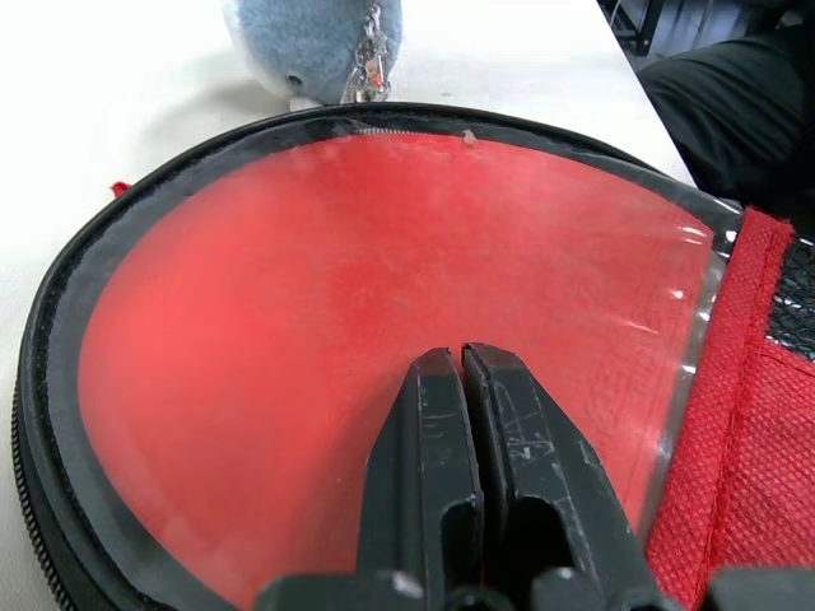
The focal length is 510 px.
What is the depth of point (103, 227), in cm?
13.1
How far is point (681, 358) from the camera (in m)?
0.112
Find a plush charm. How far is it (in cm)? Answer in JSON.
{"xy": [315, 51], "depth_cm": 19.4}
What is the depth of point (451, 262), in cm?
13.3
